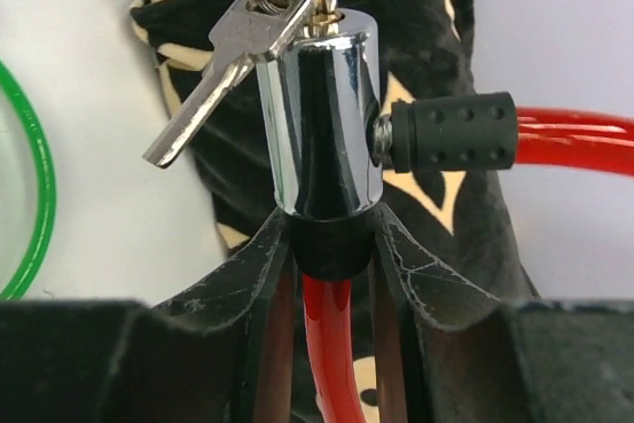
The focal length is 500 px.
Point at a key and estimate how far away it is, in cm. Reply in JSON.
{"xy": [251, 36], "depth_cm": 9.8}
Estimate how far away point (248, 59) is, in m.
0.100
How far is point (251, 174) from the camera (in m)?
0.477
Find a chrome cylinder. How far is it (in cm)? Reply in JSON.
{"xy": [319, 81], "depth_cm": 10.0}
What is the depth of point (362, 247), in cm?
11.8
